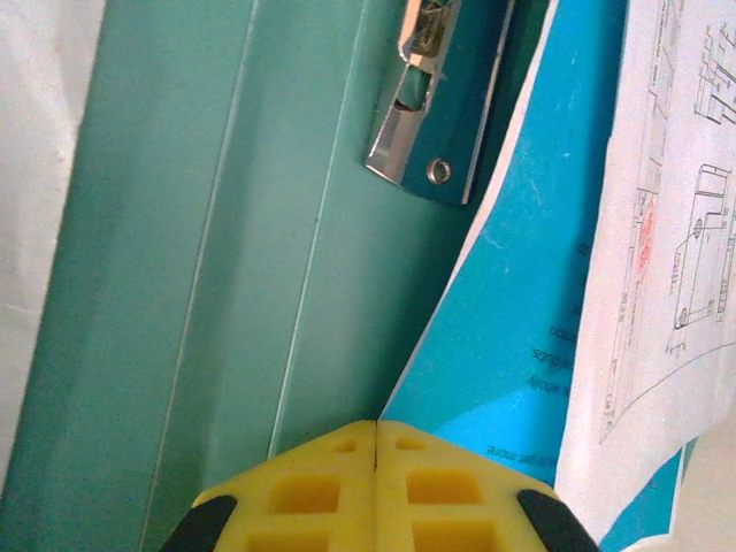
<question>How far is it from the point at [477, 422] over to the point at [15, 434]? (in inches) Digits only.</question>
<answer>3.6</answer>
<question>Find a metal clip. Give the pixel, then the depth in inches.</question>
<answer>[420, 104], 3.6 inches</answer>
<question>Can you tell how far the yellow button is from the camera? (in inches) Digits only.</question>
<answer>not visible</answer>
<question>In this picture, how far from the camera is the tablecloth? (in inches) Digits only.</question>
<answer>not in this picture</answer>
